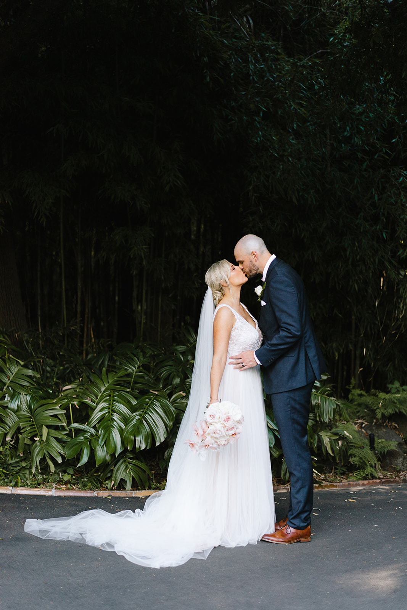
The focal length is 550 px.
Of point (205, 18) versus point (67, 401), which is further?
point (205, 18)

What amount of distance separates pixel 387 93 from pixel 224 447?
2.64 metres

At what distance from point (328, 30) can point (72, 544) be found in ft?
14.7

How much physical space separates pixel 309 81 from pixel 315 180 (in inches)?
34.1

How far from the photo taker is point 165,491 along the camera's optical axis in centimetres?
273

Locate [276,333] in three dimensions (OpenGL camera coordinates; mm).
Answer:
(338, -130, -2557)

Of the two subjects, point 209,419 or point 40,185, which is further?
point 40,185

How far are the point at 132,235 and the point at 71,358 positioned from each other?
1.03m

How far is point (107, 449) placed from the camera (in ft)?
10.4

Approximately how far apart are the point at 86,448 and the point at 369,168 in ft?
9.84

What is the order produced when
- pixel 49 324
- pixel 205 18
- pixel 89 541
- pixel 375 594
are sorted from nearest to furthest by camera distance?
pixel 375 594
pixel 89 541
pixel 205 18
pixel 49 324

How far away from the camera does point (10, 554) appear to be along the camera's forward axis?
90.7 inches

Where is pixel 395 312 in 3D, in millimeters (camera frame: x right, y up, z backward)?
(1625, -63, -4672)

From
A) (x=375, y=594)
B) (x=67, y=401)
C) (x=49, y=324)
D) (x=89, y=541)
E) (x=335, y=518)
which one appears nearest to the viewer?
(x=375, y=594)

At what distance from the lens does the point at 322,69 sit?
14.1 feet

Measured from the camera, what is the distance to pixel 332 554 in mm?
2420

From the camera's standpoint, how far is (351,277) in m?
4.40

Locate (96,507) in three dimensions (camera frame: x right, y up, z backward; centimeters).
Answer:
(-57, -108, -295)

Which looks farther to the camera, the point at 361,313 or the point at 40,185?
the point at 361,313

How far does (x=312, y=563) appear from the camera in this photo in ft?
7.57

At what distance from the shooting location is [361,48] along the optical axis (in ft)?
11.5

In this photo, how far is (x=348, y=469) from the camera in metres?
3.95

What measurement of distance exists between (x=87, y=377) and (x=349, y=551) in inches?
86.0
